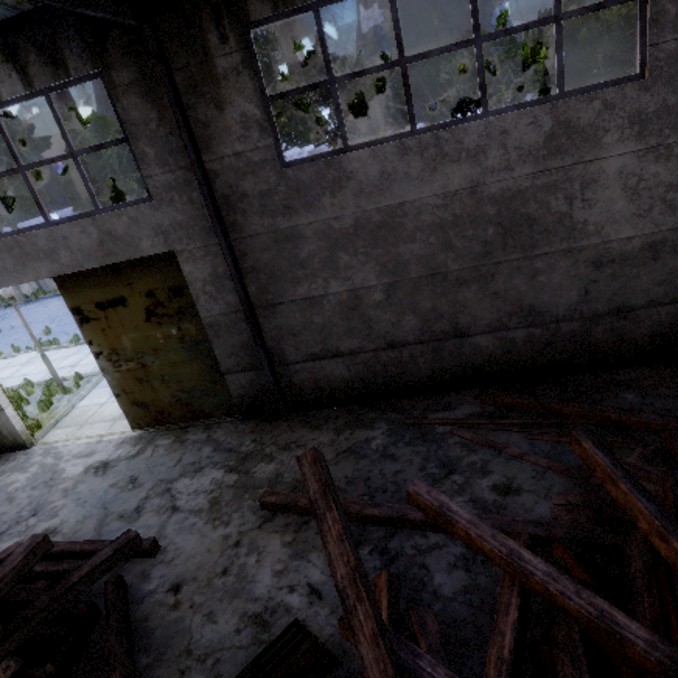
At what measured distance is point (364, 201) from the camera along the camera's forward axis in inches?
334

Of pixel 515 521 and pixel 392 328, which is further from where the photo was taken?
pixel 392 328

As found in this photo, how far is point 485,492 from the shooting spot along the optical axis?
24.0 ft

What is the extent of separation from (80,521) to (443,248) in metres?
8.21

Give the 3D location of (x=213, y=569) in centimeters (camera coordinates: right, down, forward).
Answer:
(-184, 341, 725)

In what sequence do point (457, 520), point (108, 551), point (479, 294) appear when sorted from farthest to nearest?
1. point (479, 294)
2. point (108, 551)
3. point (457, 520)

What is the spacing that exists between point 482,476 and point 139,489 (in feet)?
21.1

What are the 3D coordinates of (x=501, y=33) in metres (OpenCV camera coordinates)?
(2.34, -4.37, 7.25)

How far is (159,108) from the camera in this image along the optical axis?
8.26 metres

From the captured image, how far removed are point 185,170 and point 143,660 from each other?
7.36 m

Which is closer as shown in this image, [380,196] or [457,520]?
[457,520]

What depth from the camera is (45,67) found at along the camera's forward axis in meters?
8.22

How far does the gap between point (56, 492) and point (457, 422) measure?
26.8 ft

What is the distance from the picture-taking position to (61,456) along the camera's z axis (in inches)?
451

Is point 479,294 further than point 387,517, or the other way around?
point 479,294

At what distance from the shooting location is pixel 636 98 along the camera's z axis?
288 inches

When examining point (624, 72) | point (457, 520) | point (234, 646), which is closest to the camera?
point (457, 520)

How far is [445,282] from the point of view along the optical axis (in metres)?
8.91

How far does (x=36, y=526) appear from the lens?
9.27m

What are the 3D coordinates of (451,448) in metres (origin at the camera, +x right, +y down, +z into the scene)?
(1.92, 1.87, 8.36)

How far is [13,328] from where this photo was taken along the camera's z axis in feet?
79.1

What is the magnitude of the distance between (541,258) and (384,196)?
2.89 m

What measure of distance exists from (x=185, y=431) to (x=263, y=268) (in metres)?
4.34
